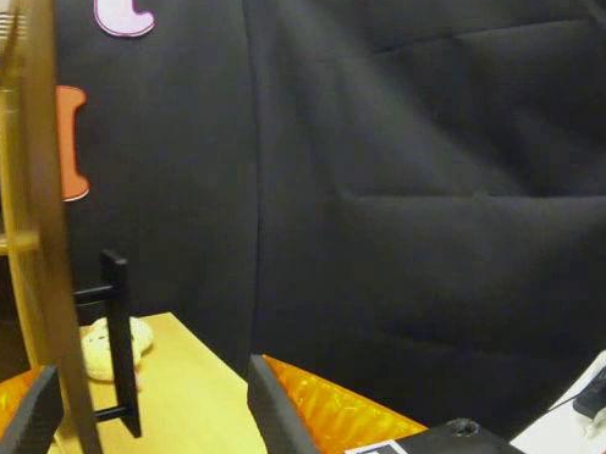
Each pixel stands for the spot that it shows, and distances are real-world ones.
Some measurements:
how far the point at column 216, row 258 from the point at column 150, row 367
Approx. 45 centimetres
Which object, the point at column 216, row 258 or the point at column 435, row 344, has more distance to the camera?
The point at column 216, row 258
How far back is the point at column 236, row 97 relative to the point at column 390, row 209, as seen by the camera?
Approx. 16 centimetres
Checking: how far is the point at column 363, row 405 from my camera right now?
Approx. 11 centimetres
